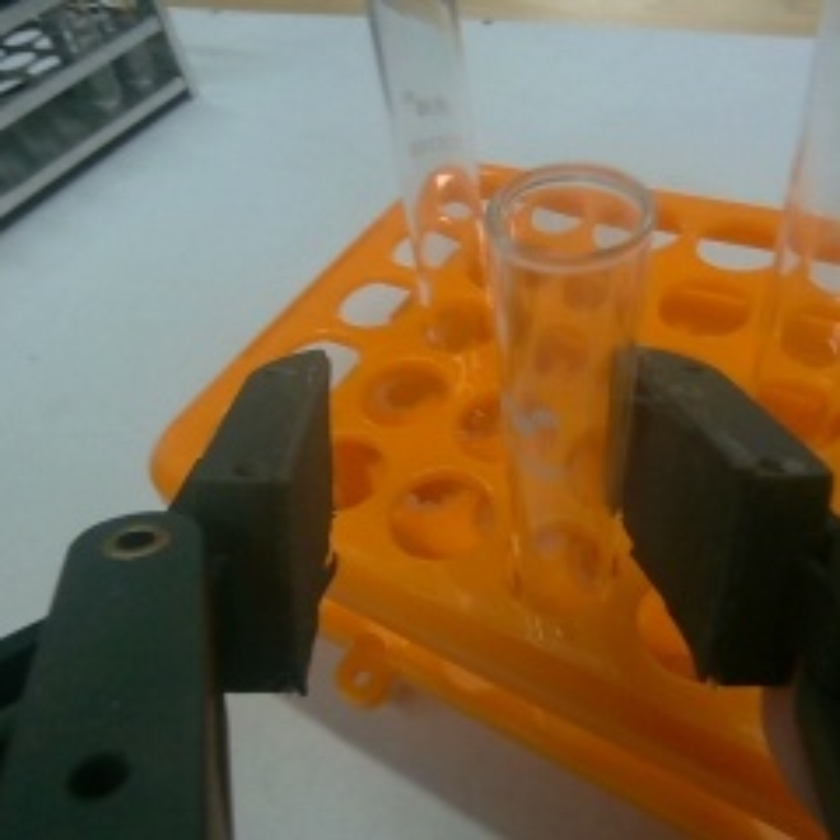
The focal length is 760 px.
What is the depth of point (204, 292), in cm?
27.5
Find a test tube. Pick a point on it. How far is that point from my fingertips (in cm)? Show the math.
Where the fingertips would meet: at (482, 464), depth ~ 11.2 cm
Test tube: at (432, 106), depth ~ 13.6 cm
Forward = object depth - fingertip depth = 13.6 - 11.2 = 2.4 cm
Right of the fingertips ~ -0.7 cm
Down from the fingertips ~ -6.3 cm
Total distance = sqrt(forward**2 + right**2 + down**2) = sqrt(2.4**2 + (-0.7)**2 + (-6.3)**2) = 6.8 cm
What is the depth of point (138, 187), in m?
0.34
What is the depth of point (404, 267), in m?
0.18
